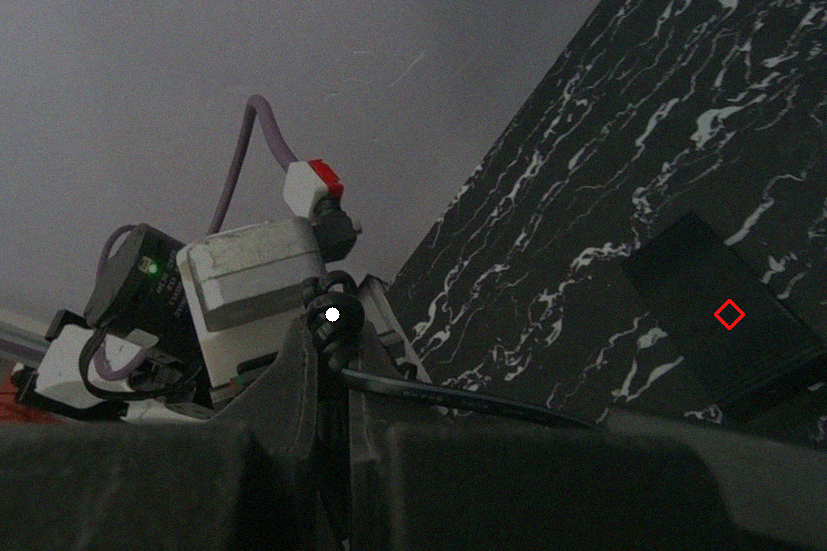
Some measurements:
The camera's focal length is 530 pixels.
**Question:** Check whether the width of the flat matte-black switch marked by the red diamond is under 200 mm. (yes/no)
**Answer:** yes

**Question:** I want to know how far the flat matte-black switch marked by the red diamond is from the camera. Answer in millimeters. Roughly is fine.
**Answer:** 343

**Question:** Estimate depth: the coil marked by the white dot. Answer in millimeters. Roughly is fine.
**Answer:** 122

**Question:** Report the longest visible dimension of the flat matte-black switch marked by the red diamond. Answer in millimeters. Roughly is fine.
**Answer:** 139

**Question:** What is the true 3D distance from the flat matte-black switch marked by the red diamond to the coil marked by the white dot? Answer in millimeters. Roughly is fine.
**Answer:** 338

